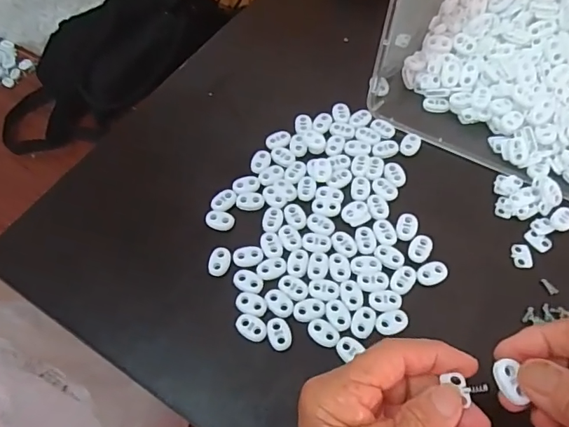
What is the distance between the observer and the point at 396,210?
0.371 meters

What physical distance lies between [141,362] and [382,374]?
0.170 m

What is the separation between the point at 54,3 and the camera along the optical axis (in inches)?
33.05

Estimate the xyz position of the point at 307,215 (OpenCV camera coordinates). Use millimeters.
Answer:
(18, 2, 370)

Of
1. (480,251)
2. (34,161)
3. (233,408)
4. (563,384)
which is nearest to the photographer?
(563,384)

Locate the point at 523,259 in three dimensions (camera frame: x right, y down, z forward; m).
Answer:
(0.175, 0.034, 0.350)

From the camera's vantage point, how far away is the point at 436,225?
1.196 ft

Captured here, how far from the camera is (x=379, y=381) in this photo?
22.3 centimetres

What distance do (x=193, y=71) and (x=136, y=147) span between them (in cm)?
11.0

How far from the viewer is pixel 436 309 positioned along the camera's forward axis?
330mm

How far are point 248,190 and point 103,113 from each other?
1.401 feet

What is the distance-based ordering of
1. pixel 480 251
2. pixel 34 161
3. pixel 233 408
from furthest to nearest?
pixel 34 161 > pixel 480 251 > pixel 233 408

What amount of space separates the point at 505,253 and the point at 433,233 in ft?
0.175

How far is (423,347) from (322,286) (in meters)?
0.113

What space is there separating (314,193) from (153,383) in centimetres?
18.5

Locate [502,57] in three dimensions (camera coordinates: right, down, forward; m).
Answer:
(0.188, -0.134, 0.412)

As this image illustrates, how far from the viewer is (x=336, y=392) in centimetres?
21.7

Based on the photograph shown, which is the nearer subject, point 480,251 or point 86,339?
point 86,339

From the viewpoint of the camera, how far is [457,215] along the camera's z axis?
0.371 m

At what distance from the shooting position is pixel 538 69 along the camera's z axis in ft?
1.317

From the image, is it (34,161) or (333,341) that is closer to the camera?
(333,341)

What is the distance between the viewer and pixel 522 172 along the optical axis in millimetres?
384

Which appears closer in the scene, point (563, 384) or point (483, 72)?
point (563, 384)
